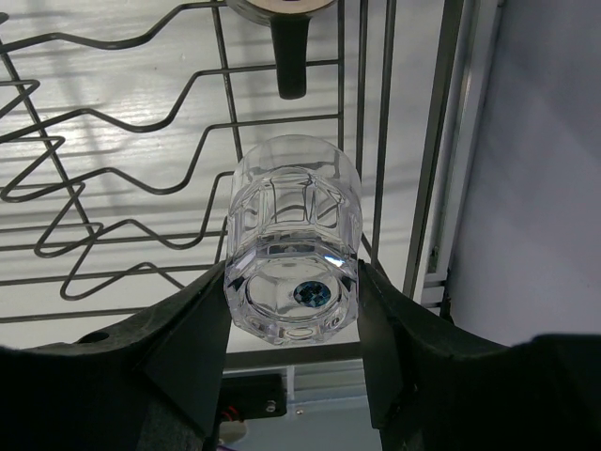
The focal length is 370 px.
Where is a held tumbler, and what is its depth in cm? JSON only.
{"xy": [293, 235], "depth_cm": 12.5}
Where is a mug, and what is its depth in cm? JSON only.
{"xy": [289, 52], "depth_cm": 13.9}
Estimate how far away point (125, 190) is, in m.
0.25
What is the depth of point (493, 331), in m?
0.31
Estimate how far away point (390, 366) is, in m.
0.09
